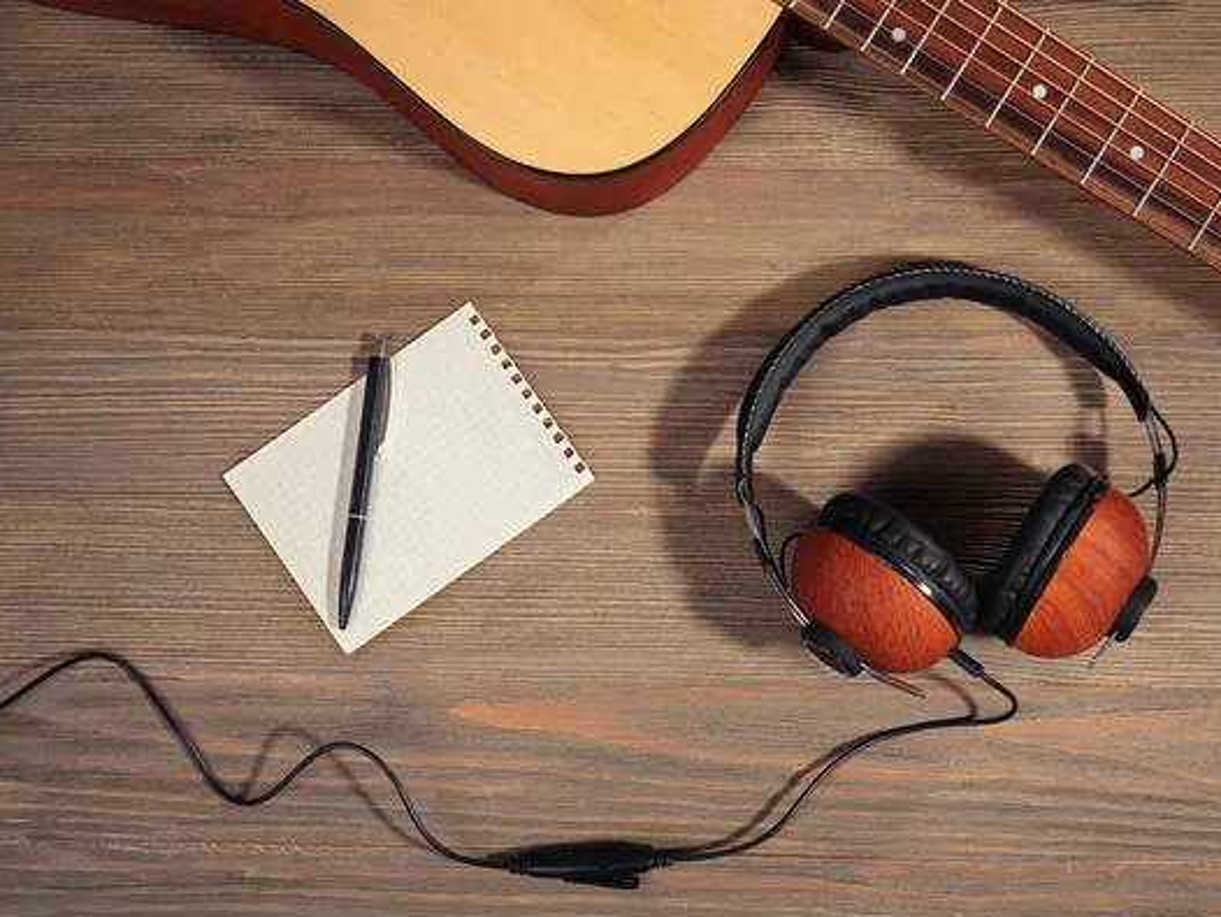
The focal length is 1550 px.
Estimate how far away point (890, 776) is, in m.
0.776
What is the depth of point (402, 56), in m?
0.745
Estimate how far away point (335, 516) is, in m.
0.773
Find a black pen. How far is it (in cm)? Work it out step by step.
Location: (363, 477)
Edge pixels: (340, 630), (384, 340)
Span in pixels = sqrt((384 - 340)**2 + (630 - 340)**2) = 293 px
Actual span ~ 14.4 cm
Depth = focal length * actual span / span in pixels = 1550 * 14.4 / 293 = 76.2 cm
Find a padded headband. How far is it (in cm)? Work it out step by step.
Location: (913, 293)
Edge pixels: (755, 377), (1089, 316)
Span in pixels = sqrt((1089 - 755)**2 + (377 - 316)**2) = 340 px
Actual span ~ 16.1 cm
Depth = focal length * actual span / span in pixels = 1550 * 16.1 / 340 = 73.4 cm
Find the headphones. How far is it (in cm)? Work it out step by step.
Location: (908, 572)
Edge pixels: (737, 474), (1154, 553)
Span in pixels = sqrt((1154 - 737)**2 + (553 - 474)**2) = 424 px
Actual span ~ 19.2 cm
Depth = focal length * actual span / span in pixels = 1550 * 19.2 / 424 = 70.2 cm
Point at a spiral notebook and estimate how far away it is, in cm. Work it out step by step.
Location: (418, 477)
Edge pixels: (284, 560), (539, 398)
Span in pixels = sqrt((539 - 284)**2 + (560 - 398)**2) = 302 px
Actual span ~ 15.1 cm
Depth = focal length * actual span / span in pixels = 1550 * 15.1 / 302 = 77.5 cm
